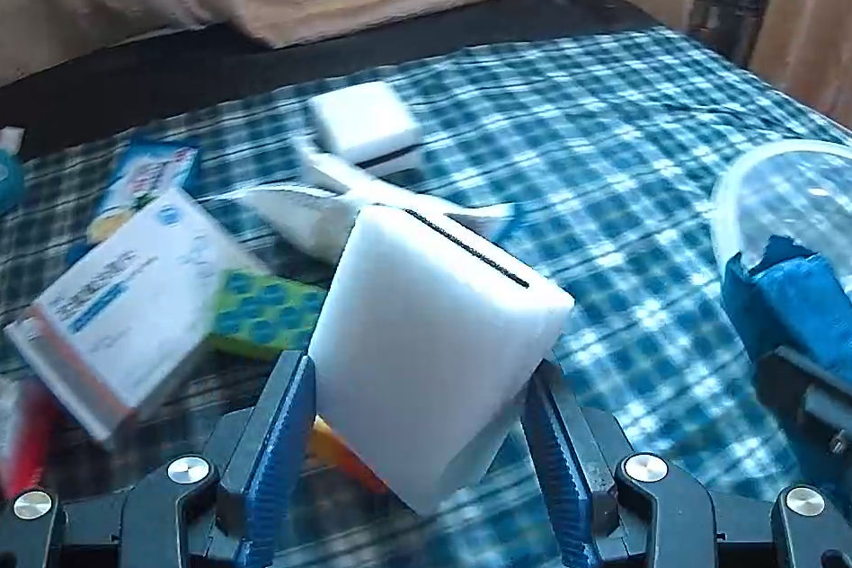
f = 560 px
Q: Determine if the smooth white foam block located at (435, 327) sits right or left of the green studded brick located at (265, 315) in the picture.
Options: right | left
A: right
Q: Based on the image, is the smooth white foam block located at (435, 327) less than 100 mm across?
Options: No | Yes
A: Yes
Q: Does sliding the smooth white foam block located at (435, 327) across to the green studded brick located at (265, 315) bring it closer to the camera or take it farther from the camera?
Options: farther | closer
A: farther
